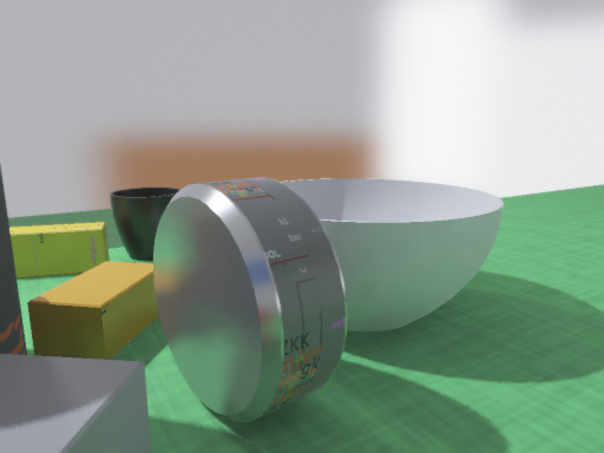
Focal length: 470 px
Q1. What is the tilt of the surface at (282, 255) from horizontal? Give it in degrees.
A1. approximately 55 deg

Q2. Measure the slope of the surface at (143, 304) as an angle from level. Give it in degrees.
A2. approximately 90 deg

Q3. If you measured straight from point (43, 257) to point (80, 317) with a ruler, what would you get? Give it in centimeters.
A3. approximately 14.2 cm

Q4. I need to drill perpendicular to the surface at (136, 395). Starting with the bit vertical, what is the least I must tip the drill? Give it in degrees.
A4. approximately 90 deg

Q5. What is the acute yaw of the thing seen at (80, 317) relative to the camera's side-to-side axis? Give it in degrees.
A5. approximately 80 deg

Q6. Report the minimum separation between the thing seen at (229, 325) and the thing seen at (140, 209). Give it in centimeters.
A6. approximately 14.9 cm

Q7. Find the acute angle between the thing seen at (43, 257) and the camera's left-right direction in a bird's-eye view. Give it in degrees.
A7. approximately 16 deg

